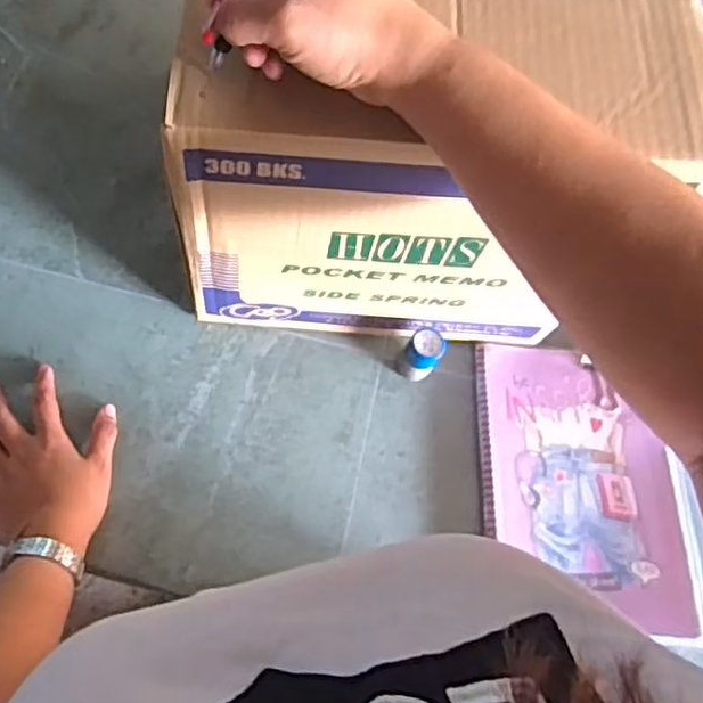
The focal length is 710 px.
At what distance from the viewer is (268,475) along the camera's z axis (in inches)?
23.85

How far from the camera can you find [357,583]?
0.295m

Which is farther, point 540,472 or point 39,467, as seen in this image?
point 540,472

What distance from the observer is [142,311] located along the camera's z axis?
631 mm

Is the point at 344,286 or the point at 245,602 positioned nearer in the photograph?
the point at 245,602

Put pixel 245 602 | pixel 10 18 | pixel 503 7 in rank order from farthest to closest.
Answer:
pixel 10 18 > pixel 503 7 > pixel 245 602

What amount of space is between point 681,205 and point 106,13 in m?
0.660

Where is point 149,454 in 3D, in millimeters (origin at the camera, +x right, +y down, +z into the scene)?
(-171, 85, 594)

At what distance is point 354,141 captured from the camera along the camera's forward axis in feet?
1.253

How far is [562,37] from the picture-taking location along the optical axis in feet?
1.333

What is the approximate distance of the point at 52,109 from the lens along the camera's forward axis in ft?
2.236

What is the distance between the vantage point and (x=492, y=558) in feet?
0.992

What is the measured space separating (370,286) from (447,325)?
4.07 inches

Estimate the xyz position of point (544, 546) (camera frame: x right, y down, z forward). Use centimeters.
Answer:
(14.4, 14.7, 61.3)

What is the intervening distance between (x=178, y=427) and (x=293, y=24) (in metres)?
0.387

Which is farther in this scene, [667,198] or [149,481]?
[149,481]

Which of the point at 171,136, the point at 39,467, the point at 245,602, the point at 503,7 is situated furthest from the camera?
the point at 39,467

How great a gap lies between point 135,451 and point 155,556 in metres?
0.085

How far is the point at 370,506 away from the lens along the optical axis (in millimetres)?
611

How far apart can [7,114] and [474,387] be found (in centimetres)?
53.6

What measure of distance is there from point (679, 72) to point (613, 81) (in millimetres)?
35

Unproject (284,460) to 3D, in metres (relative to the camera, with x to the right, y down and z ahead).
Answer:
(-0.059, 0.089, 0.612)

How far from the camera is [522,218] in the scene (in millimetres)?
336
